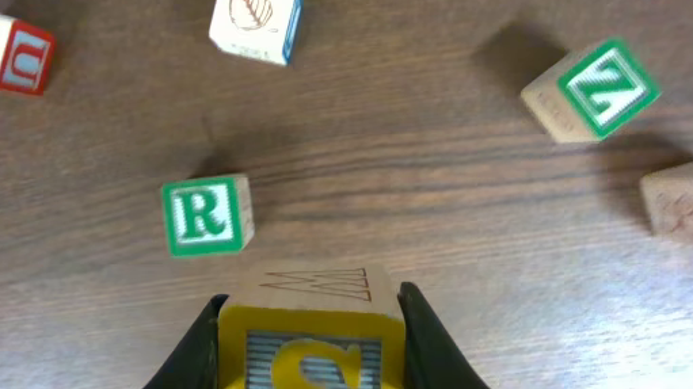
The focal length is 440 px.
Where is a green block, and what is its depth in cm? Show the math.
Position in the image: (209, 206)
Edges: (204, 179), (212, 253)
Size in pixels = √((212 − 204)² + (253 − 179)²) = 74 px
Physical size ≈ 3.0 cm
Depth = focal length × physical size / size in pixels = 440 × 3.0 / 74 = 17.8 cm
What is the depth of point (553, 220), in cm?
20.1
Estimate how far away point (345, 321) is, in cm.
7.5
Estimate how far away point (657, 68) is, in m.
0.199
